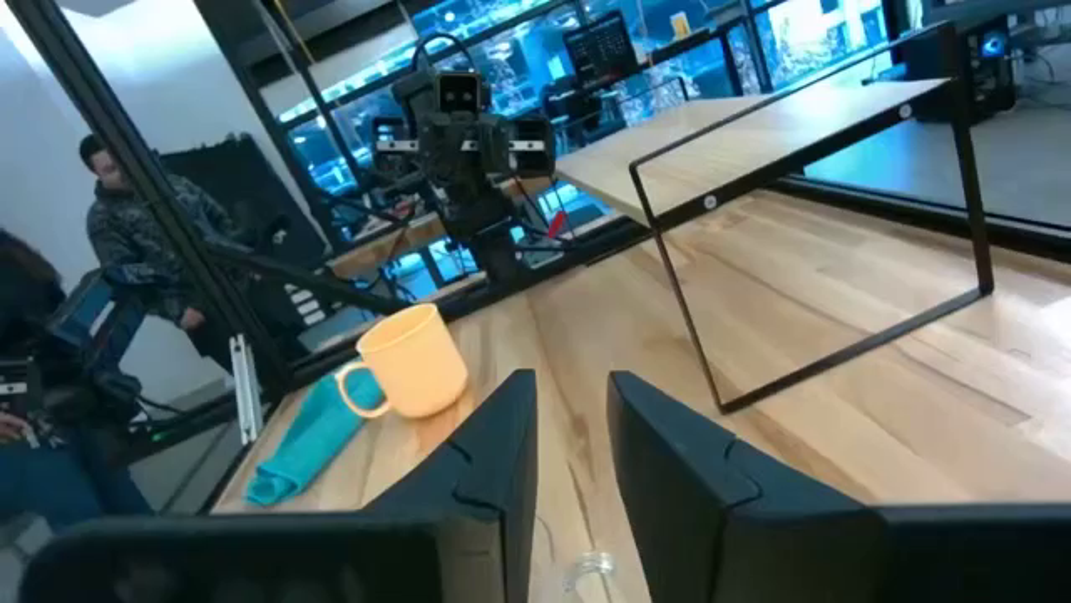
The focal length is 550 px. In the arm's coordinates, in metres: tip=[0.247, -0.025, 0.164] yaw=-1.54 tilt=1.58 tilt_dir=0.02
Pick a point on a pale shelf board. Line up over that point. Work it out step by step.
Pale shelf board: pixel (804, 126)
Where the gripper would land: below the picture
Error right in the picture ~ 0.173 m
Error up in the picture ~ 0.278 m
Picture right, in the arm's axes = (cos(yaw), sin(yaw)) = (cos(-1.54), sin(-1.54)) = (0.031, -1.000)
Picture up, in the arm's axes = (-sin(yaw), cos(yaw)) = (1.000, 0.031)
Move = error right * picture right + error up * picture up = 0.173 * (0.031, -1.000) + 0.278 * (1.000, 0.031) = (0.283, -0.164) m
Target = tip + move = (0.247, -0.025) + (0.283, -0.164) = (0.530, -0.189) m
Length of the move = sqrt(0.283**2 + (-0.164)**2) = 0.327 m
Lined up before the move (within 0.02 m)? 0.327 >= 0.02, so no
